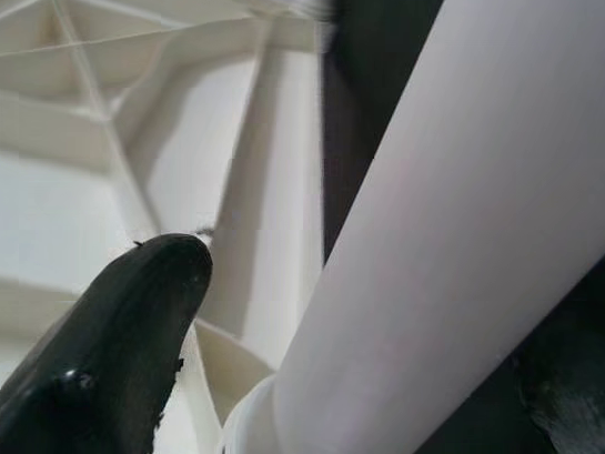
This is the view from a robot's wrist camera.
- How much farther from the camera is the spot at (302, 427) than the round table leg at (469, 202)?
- Roughly 28 mm.
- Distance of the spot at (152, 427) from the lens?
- 75 mm or so.
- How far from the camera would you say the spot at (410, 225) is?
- Depth: 62 mm.
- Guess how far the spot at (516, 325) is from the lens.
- It's roughly 66 mm from the lens.
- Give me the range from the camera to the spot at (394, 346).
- About 69 mm from the camera.
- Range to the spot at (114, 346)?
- Somewhere near 62 mm.
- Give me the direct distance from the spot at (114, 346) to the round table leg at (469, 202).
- Looks like 51 mm.
